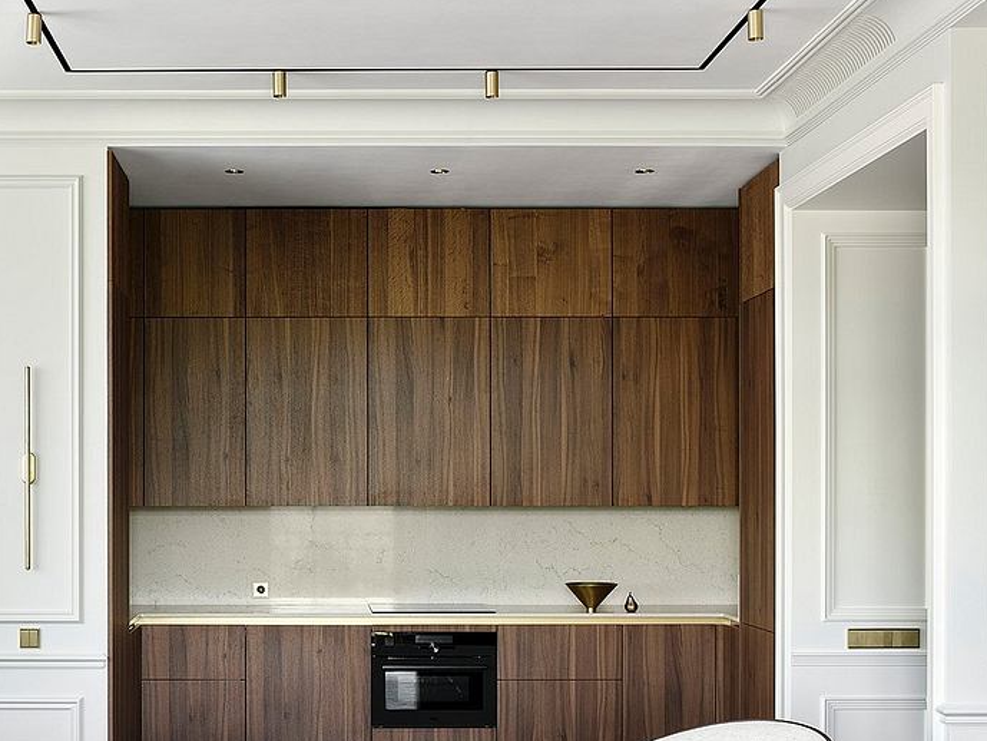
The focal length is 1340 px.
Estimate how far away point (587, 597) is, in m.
6.336
